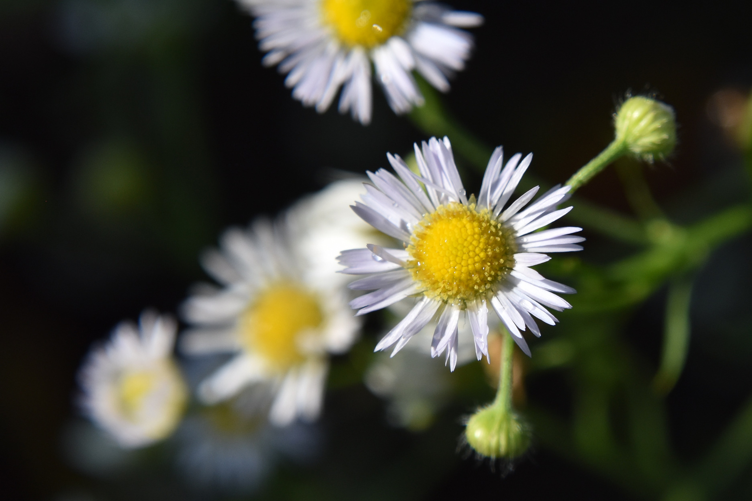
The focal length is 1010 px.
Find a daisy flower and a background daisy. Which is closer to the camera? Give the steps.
Daisy flower: pixel (459, 250), depth ≈ 6.8 cm
Background daisy: pixel (268, 321), depth ≈ 9.7 cm
Comparison: 6.8 < 9.7
Closer to the camera: daisy flower
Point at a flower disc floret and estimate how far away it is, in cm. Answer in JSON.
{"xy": [460, 253], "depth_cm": 6.8}
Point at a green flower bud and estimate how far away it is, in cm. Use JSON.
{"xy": [646, 128], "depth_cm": 6.9}
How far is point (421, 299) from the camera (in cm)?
7.0
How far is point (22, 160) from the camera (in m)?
0.123
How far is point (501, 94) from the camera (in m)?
0.114
